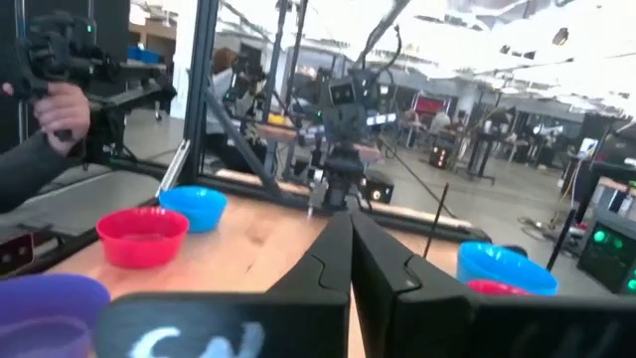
Operator: Is the spot at column 394, row 215 farther from the camera than the spot at column 491, row 143, or is it the other way around? Answer in JSON.
Robot: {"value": "spot at column 491, row 143"}
Operator: The spot at column 336, row 162: how much farther than the spot at column 124, row 215, in centimetres? Roughly is fine. Answer in JSON.
Robot: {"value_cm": 13}
Operator: Find the distance between the spot at column 377, row 109 and the spot at column 336, row 162. [centimetres] Roughly is fine. Answer in JSON.
Robot: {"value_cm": 13}
